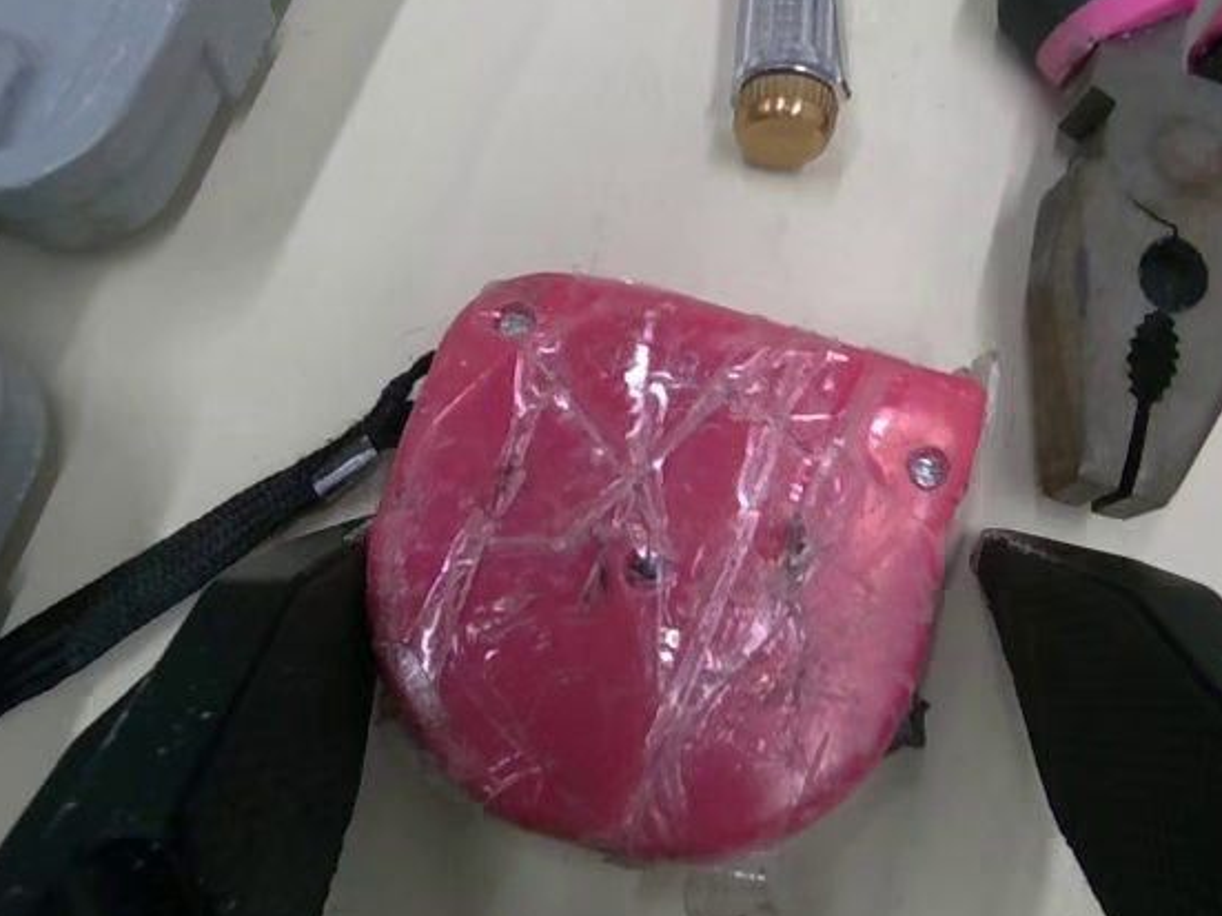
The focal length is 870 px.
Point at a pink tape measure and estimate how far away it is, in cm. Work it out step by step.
Pixel: (659, 595)
Opposite edges: (377, 508), (928, 643)
Size in the image = sqrt((928 - 377)^2 + (643 - 508)^2) = 567 px
Real size: about 5.6 cm
Depth = focal length * real size / size in the image = 870 * 5.6 / 567 = 8.6 cm
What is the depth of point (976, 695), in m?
0.098
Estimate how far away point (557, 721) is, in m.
0.079
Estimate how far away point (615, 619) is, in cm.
8.1
